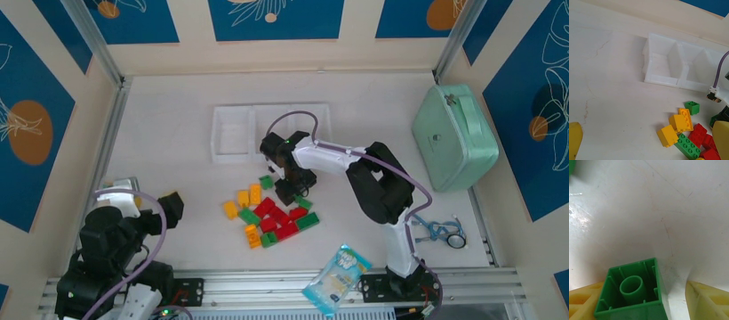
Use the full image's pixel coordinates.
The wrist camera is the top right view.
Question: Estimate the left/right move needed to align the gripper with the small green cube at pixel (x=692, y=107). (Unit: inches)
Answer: right 5.4

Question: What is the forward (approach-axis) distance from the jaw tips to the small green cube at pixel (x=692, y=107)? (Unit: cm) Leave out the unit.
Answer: 24.4

